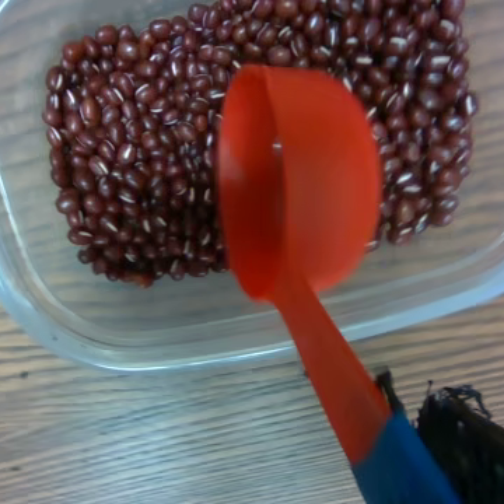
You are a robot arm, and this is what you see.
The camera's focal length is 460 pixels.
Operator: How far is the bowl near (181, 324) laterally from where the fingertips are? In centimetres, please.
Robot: Left by 1.0 cm
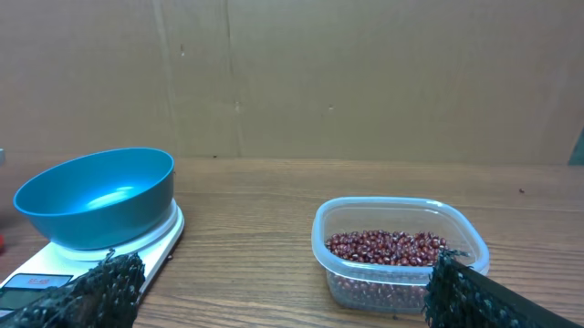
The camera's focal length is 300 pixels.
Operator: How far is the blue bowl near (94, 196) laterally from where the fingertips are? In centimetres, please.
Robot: Left by 27.4 cm
